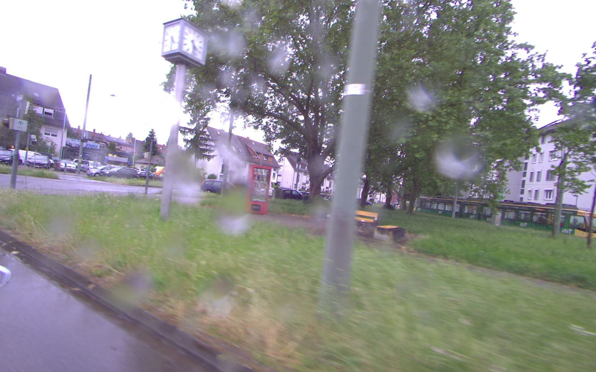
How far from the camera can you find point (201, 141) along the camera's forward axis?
2177 inches

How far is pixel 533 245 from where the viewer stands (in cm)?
1316

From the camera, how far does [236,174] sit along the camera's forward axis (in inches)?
2605

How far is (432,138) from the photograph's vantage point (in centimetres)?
1261

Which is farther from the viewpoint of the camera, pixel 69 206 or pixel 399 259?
pixel 69 206

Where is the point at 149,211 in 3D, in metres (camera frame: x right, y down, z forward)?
(-4.00, 0.66, 8.30)

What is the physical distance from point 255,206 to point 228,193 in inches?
502

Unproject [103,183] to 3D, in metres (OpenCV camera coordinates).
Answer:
(-16.96, -0.25, 26.87)

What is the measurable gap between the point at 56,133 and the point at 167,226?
199 feet

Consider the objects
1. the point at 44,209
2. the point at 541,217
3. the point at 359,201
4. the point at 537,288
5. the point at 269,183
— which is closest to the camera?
the point at 359,201

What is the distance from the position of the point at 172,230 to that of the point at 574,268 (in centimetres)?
1099

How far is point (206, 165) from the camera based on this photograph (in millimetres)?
63629

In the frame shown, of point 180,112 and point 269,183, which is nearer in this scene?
point 180,112

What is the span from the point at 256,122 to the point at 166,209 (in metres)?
16.5

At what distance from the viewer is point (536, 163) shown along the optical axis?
45.9 m

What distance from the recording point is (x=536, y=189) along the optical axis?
44.9 meters

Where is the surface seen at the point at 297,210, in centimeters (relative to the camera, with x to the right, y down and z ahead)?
(-2, 127, 1664)

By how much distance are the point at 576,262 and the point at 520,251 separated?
164 centimetres

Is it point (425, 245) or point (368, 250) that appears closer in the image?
point (368, 250)

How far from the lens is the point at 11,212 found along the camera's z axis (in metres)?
6.58

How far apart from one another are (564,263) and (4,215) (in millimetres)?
14229

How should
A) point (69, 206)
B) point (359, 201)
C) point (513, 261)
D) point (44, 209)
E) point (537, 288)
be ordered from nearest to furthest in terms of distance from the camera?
point (359, 201) < point (537, 288) < point (44, 209) < point (69, 206) < point (513, 261)

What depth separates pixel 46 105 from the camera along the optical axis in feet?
175
